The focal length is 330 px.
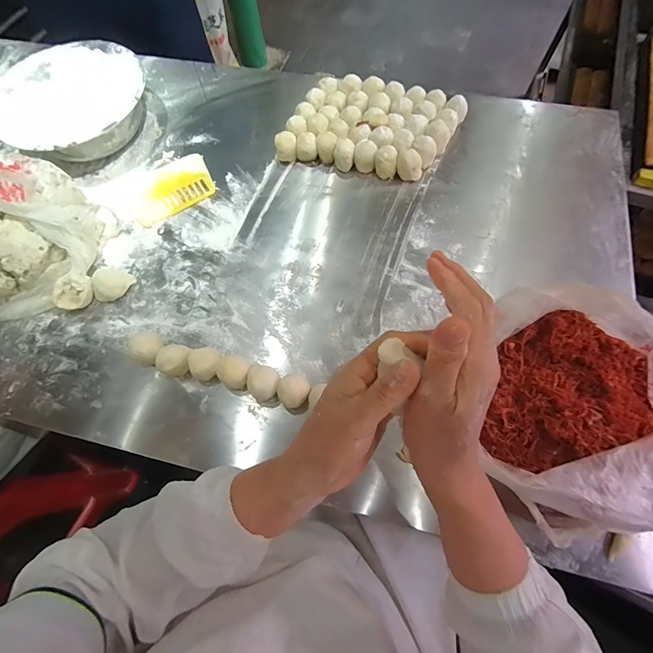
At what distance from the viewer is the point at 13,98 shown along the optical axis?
2.059 feet

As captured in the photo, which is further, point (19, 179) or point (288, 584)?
point (19, 179)

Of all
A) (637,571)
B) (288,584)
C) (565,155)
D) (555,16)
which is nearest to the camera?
(288,584)

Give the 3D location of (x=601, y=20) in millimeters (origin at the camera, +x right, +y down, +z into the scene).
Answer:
(1054, -1174, 1255)

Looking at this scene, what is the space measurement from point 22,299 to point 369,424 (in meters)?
0.629

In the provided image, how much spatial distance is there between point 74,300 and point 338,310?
1.385 ft

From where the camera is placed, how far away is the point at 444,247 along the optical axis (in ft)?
1.804

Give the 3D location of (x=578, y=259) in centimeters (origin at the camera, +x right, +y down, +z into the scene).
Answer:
(41.6, -11.1, 54.0)

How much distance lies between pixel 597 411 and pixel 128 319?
2.115ft

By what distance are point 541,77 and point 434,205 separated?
1676mm

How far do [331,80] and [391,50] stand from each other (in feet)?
6.026

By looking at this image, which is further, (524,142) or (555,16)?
(555,16)

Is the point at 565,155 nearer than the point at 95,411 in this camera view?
No

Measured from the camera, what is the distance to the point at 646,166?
61.3cm

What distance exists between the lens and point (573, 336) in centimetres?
40.0

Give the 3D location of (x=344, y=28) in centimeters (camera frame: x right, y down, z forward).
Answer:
(11.1, -184.5, 203.2)

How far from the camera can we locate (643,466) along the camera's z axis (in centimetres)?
31.8

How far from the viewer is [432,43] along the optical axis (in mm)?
2049

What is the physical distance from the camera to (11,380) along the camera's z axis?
50.1cm

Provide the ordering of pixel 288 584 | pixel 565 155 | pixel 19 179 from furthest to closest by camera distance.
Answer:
pixel 565 155
pixel 19 179
pixel 288 584

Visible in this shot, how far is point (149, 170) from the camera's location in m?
0.637

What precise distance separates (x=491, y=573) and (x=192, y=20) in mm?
1308

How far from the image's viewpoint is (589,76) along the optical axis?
3.846ft
